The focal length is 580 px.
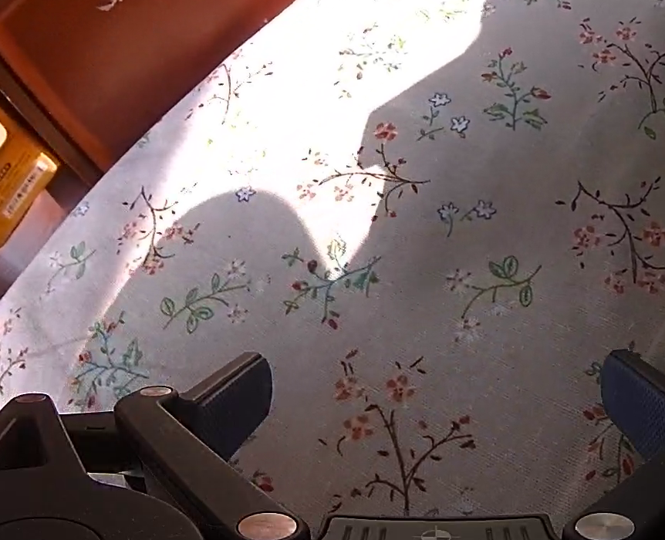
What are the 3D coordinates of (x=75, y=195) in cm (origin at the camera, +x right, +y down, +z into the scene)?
(-22.9, -6.0, 47.0)

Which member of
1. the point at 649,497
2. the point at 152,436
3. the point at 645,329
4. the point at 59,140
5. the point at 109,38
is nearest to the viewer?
the point at 649,497

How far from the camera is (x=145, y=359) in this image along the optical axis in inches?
9.55

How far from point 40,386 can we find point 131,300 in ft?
0.216

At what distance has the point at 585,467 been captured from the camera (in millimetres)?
167

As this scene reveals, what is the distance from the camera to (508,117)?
24.0cm

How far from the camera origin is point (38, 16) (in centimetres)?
24.2

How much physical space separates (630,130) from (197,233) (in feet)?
0.663

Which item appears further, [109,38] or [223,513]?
[109,38]

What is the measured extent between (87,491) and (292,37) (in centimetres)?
29.0

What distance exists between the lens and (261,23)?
33.9 centimetres

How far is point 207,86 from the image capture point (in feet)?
1.031

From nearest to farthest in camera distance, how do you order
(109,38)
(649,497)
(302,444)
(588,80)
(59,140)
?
1. (649,497)
2. (302,444)
3. (588,80)
4. (109,38)
5. (59,140)

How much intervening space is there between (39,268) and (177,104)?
12.4 cm

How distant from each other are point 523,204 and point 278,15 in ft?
0.646

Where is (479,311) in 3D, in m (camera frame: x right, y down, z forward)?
(0.053, 0.016, 0.206)

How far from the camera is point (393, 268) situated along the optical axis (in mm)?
226

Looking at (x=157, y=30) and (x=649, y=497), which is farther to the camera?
(x=157, y=30)

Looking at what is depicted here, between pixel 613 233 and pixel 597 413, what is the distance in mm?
70

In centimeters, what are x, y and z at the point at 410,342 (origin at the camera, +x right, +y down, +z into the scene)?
(2.8, 2.7, 20.9)

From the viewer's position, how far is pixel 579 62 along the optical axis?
24.3 centimetres

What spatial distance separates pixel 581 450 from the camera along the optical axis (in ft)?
0.557

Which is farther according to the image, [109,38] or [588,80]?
[109,38]
